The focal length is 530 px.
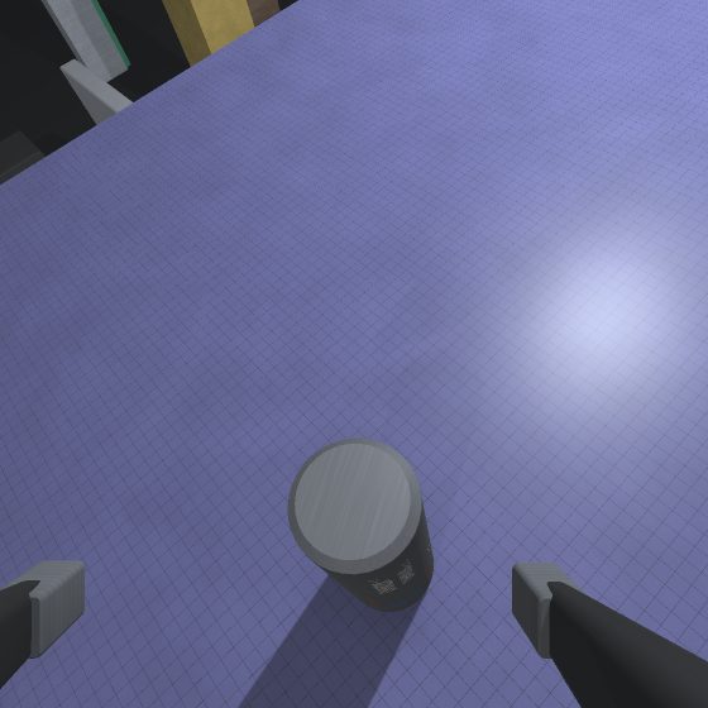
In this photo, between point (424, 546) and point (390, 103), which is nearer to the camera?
point (424, 546)

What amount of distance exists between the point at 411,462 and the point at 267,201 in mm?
291

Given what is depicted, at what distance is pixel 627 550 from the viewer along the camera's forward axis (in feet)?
0.984

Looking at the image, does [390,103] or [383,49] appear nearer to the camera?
[390,103]

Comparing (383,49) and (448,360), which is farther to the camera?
(383,49)

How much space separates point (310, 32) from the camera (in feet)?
2.136

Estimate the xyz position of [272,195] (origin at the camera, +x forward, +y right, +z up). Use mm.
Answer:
(506, -78, 151)

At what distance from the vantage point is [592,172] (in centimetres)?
45.4

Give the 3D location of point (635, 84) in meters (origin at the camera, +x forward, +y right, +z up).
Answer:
(0.504, 0.266, 0.256)

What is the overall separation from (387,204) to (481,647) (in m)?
0.349

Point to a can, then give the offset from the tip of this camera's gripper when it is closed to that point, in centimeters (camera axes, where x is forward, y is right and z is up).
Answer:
[364, 522], offset (7.3, 1.7, -0.8)

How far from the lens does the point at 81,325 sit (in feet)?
1.505

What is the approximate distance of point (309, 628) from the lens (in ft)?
1.003

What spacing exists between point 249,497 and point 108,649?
0.386ft

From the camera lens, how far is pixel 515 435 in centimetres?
34.5

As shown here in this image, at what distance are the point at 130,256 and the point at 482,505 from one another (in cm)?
37.9

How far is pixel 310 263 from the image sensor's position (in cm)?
45.3

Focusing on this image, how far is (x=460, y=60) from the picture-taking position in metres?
0.570
